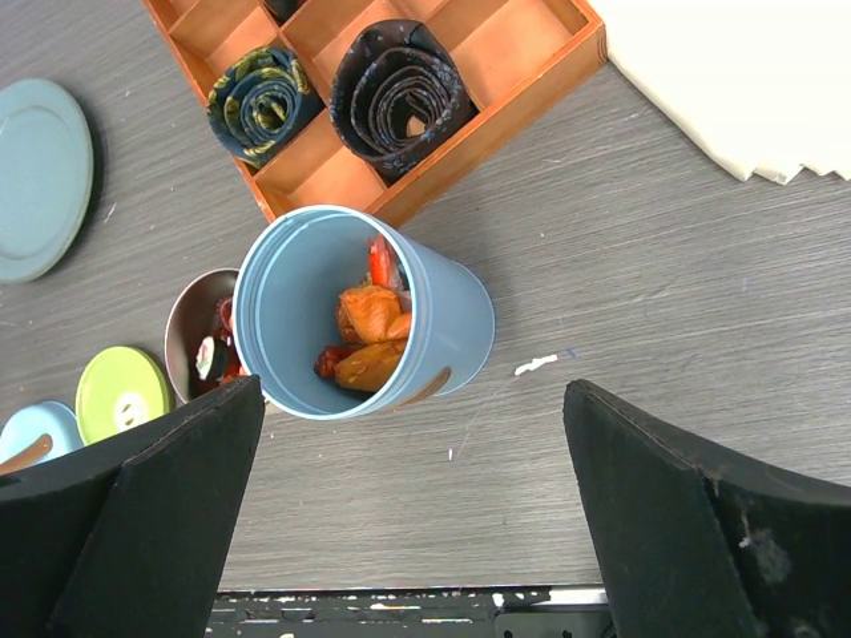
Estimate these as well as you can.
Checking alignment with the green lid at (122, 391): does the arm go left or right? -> Left
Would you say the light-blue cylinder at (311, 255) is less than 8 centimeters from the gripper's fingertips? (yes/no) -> No
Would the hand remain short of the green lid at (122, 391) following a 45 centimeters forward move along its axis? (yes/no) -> No
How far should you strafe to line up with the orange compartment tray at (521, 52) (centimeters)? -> Right 7.7 centimeters
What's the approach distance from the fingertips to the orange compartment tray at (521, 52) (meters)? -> 0.314 meters
